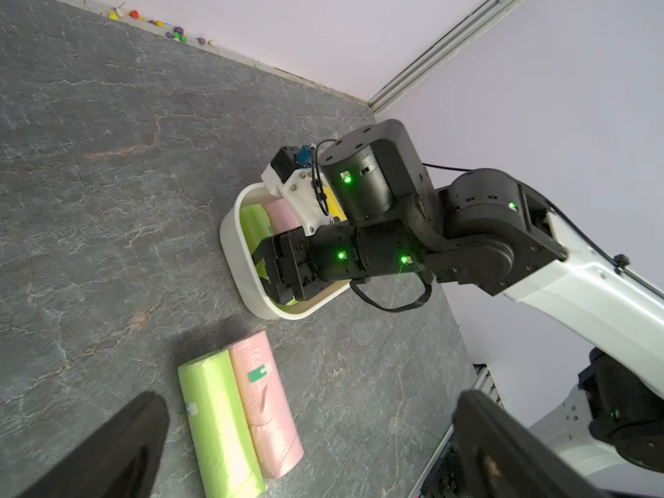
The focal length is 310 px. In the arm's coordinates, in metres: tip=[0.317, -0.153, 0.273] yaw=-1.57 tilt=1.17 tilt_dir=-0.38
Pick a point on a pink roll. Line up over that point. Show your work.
Pink roll: at (262, 395)
Going straight down, the gripper lands at: (103, 426)
Gap right in the picture ~ 0.129 m
Gap up in the picture ~ 0.027 m
Picture right, in the arm's axes = (cos(yaw), sin(yaw)) = (cos(-1.57), sin(-1.57)) = (0.001, -1.000)
Picture up, in the arm's axes = (-sin(yaw), cos(yaw)) = (1.000, 0.001)
Move = gap right * picture right + gap up * picture up = 0.129 * (0.001, -1.000) + 0.027 * (1.000, 0.001) = (0.027, -0.129) m
Goal = tip + move = (0.317, -0.153) + (0.027, -0.129) = (0.344, -0.282) m
Distance to move = sqrt(0.027**2 + (-0.129)**2) = 0.132 m
Lined up before moving (within 0.02 m)? 0.132 >= 0.02, so no
